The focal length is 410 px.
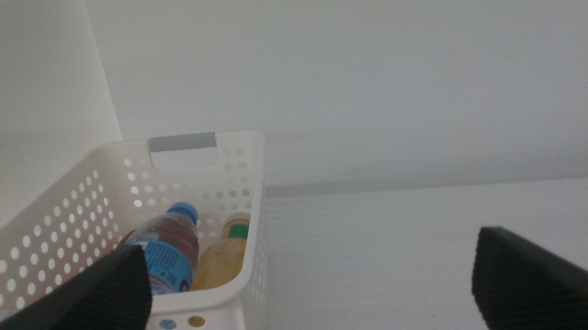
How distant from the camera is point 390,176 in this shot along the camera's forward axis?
2.136 ft

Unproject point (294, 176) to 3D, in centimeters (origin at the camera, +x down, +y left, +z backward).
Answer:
(1.4, 0.7, -65.5)

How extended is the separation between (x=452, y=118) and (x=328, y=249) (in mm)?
275

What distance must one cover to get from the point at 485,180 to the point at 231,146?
0.413m

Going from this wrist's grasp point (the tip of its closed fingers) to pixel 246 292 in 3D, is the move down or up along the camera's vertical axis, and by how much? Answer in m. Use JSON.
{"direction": "down", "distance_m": 0.053}

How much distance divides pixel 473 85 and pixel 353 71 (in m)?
0.170

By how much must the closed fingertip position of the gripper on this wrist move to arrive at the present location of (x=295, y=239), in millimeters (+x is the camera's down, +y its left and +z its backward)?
(62, 8, -399)

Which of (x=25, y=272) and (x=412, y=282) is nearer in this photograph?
(x=25, y=272)

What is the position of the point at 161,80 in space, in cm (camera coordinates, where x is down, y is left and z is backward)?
(-12.2, 19.2, -58.2)

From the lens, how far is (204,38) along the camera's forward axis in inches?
21.81

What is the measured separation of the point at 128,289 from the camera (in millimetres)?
89

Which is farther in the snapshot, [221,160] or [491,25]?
[491,25]

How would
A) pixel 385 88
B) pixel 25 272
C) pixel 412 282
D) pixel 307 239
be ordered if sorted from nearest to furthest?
pixel 25 272
pixel 412 282
pixel 307 239
pixel 385 88

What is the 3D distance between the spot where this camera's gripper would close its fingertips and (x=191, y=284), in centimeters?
25.5

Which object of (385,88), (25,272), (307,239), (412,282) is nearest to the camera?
(25,272)

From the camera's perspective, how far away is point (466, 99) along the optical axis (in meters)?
0.593

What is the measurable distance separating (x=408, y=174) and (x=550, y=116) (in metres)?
0.213

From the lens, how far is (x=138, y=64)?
0.572m

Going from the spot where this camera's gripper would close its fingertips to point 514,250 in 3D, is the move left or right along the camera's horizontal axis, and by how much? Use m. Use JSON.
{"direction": "right", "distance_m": 0.046}

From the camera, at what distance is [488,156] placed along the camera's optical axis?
0.628 meters

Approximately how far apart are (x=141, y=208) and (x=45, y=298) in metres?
0.419

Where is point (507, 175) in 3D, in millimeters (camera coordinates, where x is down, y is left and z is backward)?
(13, -320, -639)

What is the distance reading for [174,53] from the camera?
0.564 m

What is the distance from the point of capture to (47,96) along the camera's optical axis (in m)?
0.584

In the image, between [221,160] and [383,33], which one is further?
[383,33]

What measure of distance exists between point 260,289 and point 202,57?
1.121 feet

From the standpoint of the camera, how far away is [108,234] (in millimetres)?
450
